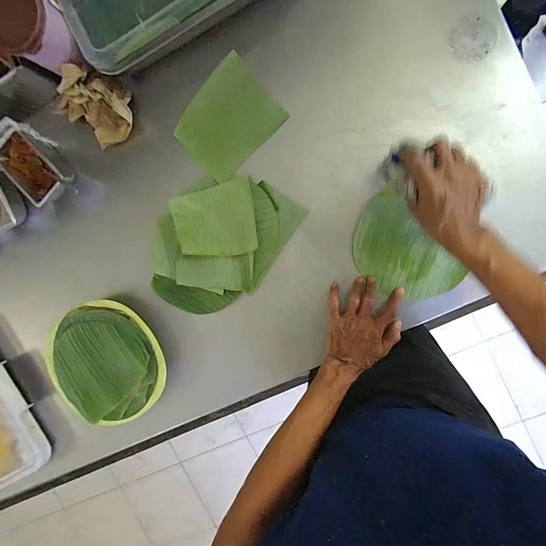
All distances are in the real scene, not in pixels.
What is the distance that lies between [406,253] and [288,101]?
1.055ft

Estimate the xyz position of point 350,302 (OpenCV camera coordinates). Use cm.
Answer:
(13.0, 4.9, 50.7)

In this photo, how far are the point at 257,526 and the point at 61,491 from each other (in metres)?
2.561

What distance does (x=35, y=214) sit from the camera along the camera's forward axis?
63.9 cm

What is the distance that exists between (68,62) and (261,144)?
0.331 metres

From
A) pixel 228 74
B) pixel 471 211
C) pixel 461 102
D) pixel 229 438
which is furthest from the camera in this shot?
pixel 229 438

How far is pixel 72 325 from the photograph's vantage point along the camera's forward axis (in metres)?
0.615

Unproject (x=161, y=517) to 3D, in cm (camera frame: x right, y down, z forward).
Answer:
(-67.1, 146.8, 190.6)

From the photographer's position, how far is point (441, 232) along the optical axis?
37.9 centimetres

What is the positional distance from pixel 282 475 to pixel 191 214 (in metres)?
0.417

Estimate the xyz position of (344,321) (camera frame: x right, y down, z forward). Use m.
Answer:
(0.120, 0.081, 0.512)

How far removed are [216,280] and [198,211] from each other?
12.8cm

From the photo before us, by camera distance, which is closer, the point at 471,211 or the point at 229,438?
the point at 471,211

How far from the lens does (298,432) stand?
42.7cm

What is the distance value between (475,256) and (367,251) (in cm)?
17.6

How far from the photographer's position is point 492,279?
1.141 feet

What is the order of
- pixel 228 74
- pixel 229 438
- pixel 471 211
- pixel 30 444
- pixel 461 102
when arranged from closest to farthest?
pixel 471 211
pixel 461 102
pixel 228 74
pixel 30 444
pixel 229 438

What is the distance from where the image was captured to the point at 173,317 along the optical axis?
0.660m

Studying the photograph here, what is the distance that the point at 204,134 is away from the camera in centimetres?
53.3

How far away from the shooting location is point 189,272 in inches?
22.52

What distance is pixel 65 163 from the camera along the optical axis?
58.1 cm

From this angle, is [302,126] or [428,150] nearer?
[428,150]

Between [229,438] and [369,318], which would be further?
[229,438]
